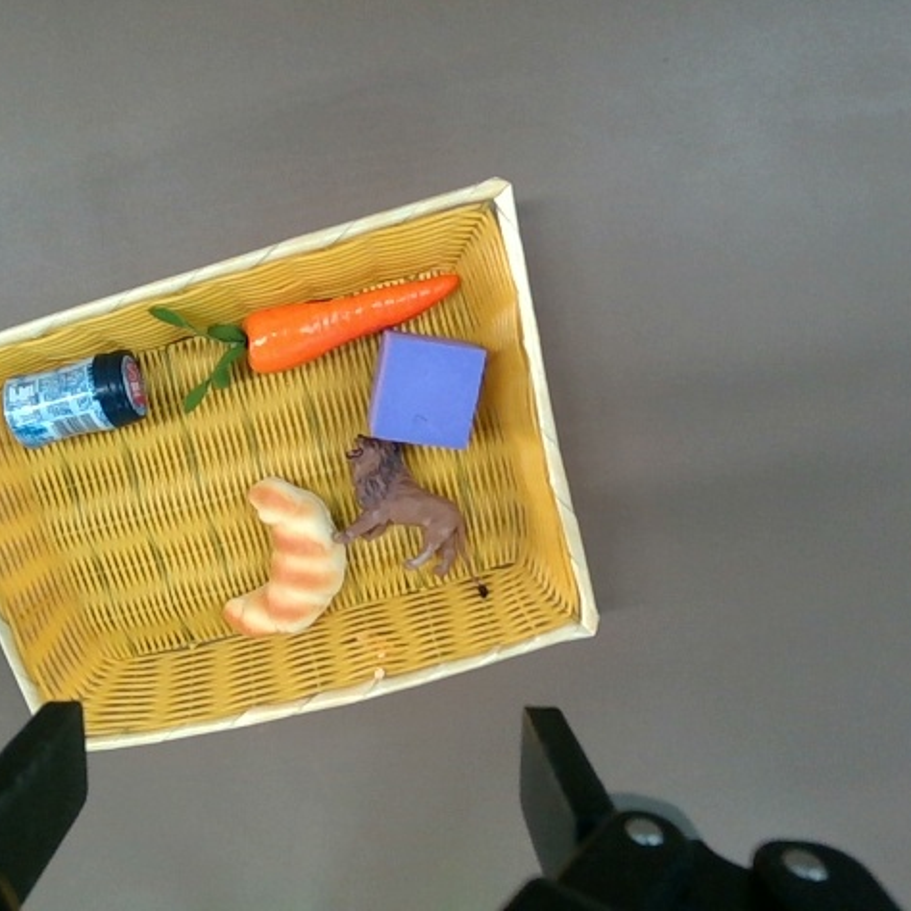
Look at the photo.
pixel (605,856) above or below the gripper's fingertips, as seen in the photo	below
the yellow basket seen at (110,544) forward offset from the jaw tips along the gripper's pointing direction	36.6 cm
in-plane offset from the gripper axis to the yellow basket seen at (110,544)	left 16.5 cm / down 4.9 cm
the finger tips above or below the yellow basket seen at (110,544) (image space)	below
